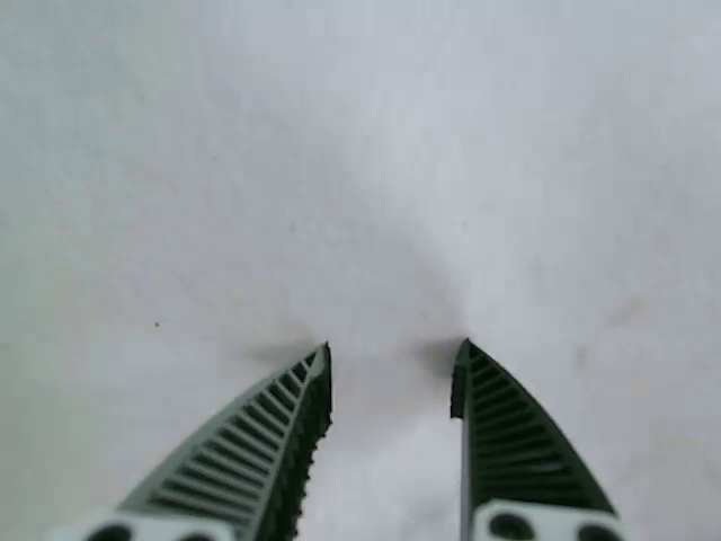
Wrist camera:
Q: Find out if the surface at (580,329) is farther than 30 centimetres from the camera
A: No
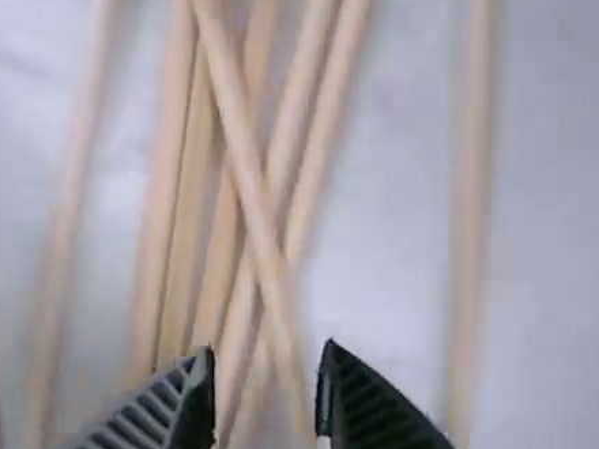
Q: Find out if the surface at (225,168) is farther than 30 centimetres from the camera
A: No
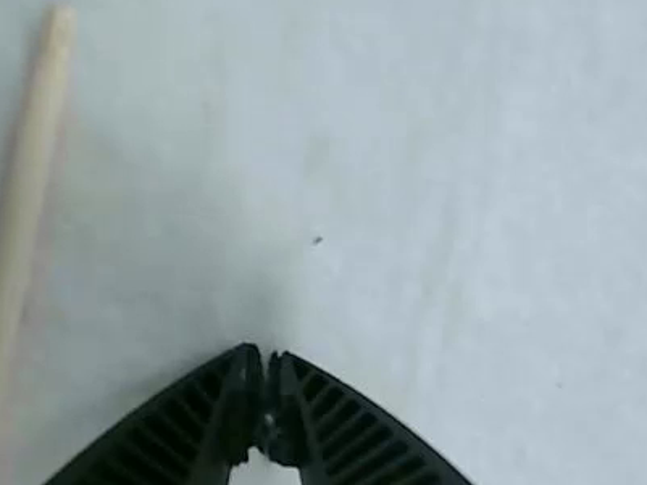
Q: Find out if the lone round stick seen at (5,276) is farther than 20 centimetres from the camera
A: No
